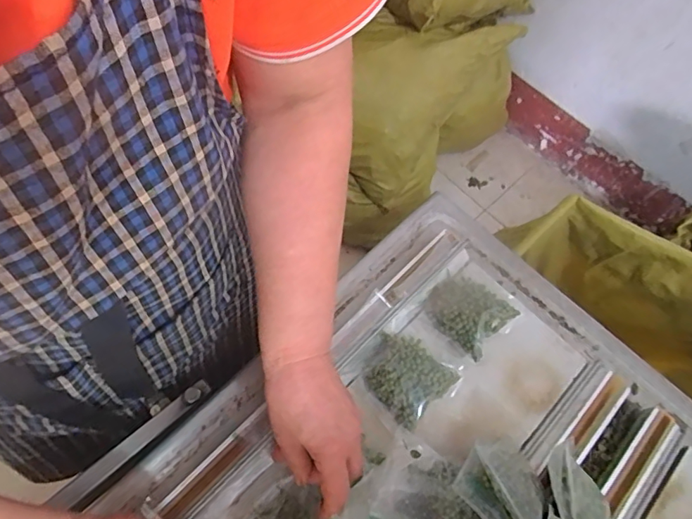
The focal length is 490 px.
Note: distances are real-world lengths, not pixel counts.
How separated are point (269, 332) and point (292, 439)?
3.49 inches

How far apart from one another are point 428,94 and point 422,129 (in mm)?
82

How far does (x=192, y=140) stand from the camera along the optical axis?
0.255 metres

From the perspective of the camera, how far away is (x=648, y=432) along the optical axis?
52.2 cm

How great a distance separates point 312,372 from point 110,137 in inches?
9.46

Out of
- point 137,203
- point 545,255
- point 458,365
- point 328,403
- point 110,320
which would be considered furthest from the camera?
point 545,255

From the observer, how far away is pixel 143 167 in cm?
24.2

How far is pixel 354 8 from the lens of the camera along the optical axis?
0.936ft

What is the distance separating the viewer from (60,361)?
35.2cm

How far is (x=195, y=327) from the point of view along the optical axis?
1.463ft

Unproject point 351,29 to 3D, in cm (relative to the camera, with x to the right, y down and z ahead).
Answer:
(0.3, -13.7, 29.7)

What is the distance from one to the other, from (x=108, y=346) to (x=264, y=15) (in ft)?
0.809

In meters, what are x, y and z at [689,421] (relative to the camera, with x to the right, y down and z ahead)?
(0.378, 0.179, 0.564)

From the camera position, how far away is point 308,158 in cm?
35.5

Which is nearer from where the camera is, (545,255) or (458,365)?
(458,365)

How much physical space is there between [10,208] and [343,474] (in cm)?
31.1

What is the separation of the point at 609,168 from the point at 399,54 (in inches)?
36.29

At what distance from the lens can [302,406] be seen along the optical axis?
384 mm

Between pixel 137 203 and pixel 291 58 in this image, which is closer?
pixel 137 203

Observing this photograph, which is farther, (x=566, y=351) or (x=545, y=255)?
(x=545, y=255)

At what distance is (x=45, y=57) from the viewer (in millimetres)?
146

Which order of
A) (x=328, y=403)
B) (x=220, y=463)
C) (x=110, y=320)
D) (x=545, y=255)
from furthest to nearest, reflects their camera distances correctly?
(x=545, y=255) > (x=220, y=463) > (x=328, y=403) > (x=110, y=320)

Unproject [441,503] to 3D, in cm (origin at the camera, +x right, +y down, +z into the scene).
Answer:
(8.0, 20.8, 42.3)
